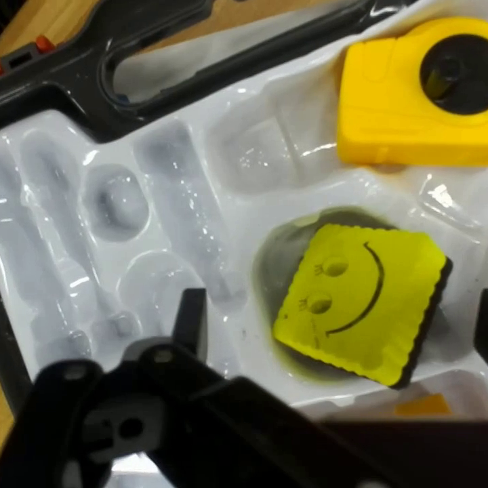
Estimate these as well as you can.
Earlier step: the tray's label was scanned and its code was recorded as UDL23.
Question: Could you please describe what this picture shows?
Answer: A black gripper is over a white molded plastic tray that holds a yellow square block with a smiley face and a yellow object with a round black center.

Question: Estimate the square yellow-and-black eraser seen at x=363, y=305's real width, not how big it looks in the image. Reply in plain English.
Answer: I'd put it at 49 mm.

Question: So how far away from us is the square yellow-and-black eraser seen at x=363, y=305 in this picture? Reply in plain English.
Answer: Estimated at 170 mm.

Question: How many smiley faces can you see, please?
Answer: There is one smiley face.

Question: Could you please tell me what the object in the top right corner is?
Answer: A yellow toy tape measure

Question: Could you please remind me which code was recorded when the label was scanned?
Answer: The recorded code was UDL23.

